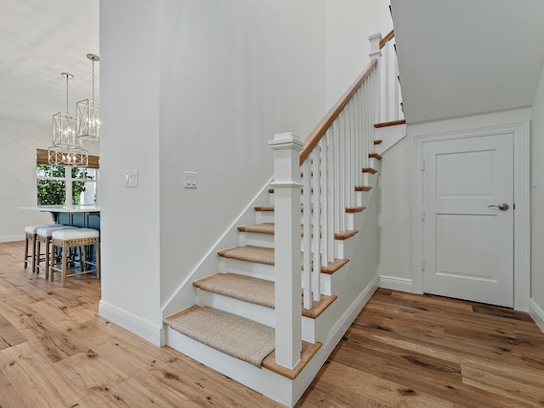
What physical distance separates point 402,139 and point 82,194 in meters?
7.98

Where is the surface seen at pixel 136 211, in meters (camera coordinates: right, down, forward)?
(-0.96, 0.05, 1.98)

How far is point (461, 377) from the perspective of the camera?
159cm

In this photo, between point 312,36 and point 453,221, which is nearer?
point 453,221

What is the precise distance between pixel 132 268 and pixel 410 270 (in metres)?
2.58

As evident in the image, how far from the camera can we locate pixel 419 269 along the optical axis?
2.89m

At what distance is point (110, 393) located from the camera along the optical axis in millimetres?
1399

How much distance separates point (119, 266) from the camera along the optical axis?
2.13 metres

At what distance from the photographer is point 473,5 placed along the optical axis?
1853 millimetres

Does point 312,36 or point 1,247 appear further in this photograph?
point 1,247

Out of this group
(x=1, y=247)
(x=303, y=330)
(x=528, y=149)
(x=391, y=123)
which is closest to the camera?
(x=303, y=330)

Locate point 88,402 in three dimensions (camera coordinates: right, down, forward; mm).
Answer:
(-876, 947, 1327)

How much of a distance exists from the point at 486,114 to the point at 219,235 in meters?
2.58

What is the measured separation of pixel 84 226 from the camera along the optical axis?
3.83 meters

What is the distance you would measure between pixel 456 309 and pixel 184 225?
7.89 feet

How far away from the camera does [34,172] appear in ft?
21.2

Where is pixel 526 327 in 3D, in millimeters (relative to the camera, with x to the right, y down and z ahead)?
(1882, 915, 2198)

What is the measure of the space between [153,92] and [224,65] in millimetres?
787

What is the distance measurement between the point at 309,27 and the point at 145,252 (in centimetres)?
350

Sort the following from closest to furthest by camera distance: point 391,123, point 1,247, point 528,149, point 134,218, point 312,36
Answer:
point 134,218, point 528,149, point 391,123, point 312,36, point 1,247

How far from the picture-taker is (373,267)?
290 centimetres

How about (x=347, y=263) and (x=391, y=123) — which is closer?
(x=347, y=263)

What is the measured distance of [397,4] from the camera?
1.97 metres
